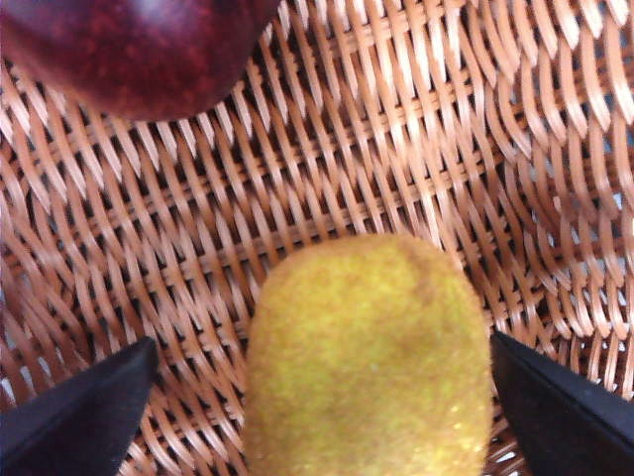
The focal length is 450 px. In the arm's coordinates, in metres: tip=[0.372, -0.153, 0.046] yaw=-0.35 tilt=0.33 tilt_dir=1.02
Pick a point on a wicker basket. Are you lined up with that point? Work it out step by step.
Wicker basket: at (348, 148)
Going straight down, the gripper lands at: (328, 346)
Error right in the picture ≈ 0.007 m
Error up in the picture ≈ 0.056 m
Picture right, in the arm's axes = (cos(yaw), sin(yaw)) = (cos(-0.35), sin(-0.35)) = (0.939, -0.343)
Picture up, in the arm's axes = (-sin(yaw), cos(yaw)) = (0.343, 0.939)
Move = error right × picture right + error up × picture up = 0.007 × (0.939, -0.343) + 0.056 × (0.343, 0.939) = (0.026, 0.050) m
New position = tip + move = (0.372, -0.153) + (0.026, 0.050) = (0.398, -0.103) m
Length of the move = √(0.026² + 0.050²) = 0.056 m
Lined up (within 0.02 m)? 0.056 ≥ 0.02, so no
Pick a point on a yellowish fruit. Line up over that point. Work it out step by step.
Yellowish fruit: at (367, 356)
Going straight down, the gripper lands at: (328, 346)
Error right in the picture ≈ 0.005 m
Error up in the picture ≈ 0.007 m, ignoring height (the point only appears below the landing spot because of the viewpoint)
Picture right, in the arm's axes = (cos(yaw), sin(yaw)) = (cos(-0.35), sin(-0.35)) = (0.939, -0.343)
Picture up, in the arm's axes = (-sin(yaw), cos(yaw)) = (0.343, 0.939)
Move = error right × picture right + error up × picture up = 0.005 × (0.939, -0.343) + 0.007 × (0.343, 0.939) = (0.007, 0.005) m
New position = tip + move = (0.372, -0.153) + (0.007, 0.005) = (0.379, -0.148) m
Length of the move = √(0.007² + 0.005²) = 0.009 m
Lined up already (within 0.02 m)? 0.009 < 0.02, so yes
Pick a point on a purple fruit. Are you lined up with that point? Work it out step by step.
Purple fruit: at (138, 51)
Going straight down, the gripper lands at: (328, 346)
Error right in the picture ≈ -0.036 m
Error up in the picture ≈ 0.064 m
Picture right, in the arm's axes = (cos(yaw), sin(yaw)) = (cos(-0.35), sin(-0.35)) = (0.939, -0.343)
Picture up, in the arm's axes = (-sin(yaw), cos(yaw)) = (0.343, 0.939)
Move = error right × picture right + error up × picture up = -0.036 × (0.939, -0.343) + 0.064 × (0.343, 0.939) = (-0.012, 0.072) m
New position = tip + move = (0.372, -0.153) + (-0.012, 0.072) = (0.360, -0.081) m
Length of the move = √((-0.012)² + 0.072²) = 0.073 m
Lined up (within 0.02 m)? 0.073 ≥ 0.02, so no
